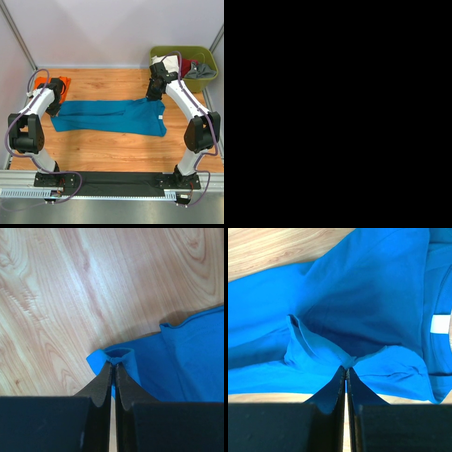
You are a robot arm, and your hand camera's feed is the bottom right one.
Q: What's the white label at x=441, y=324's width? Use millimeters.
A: 23 mm
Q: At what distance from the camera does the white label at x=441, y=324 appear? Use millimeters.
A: 247 mm
